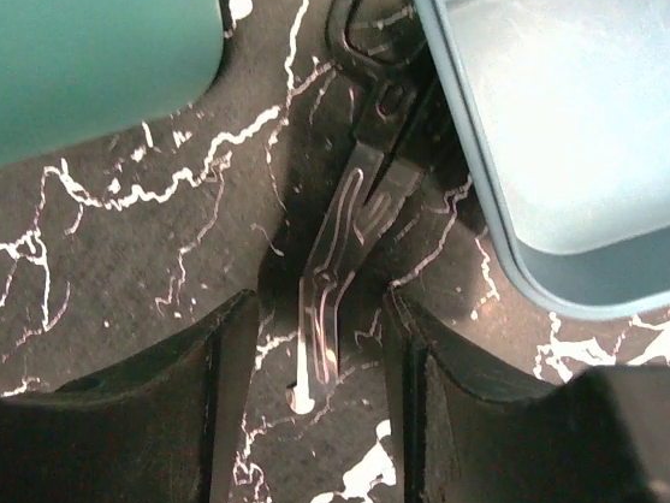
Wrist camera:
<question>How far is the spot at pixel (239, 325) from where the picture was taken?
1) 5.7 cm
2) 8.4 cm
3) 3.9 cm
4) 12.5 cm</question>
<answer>4</answer>
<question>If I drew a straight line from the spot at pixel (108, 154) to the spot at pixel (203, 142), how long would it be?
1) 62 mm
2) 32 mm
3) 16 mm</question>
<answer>2</answer>
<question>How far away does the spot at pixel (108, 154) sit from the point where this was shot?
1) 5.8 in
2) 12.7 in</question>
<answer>1</answer>
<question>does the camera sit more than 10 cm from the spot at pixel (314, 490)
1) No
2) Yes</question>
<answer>2</answer>
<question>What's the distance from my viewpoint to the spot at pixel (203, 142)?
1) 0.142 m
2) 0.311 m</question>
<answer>1</answer>
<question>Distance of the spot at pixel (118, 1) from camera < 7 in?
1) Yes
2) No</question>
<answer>1</answer>
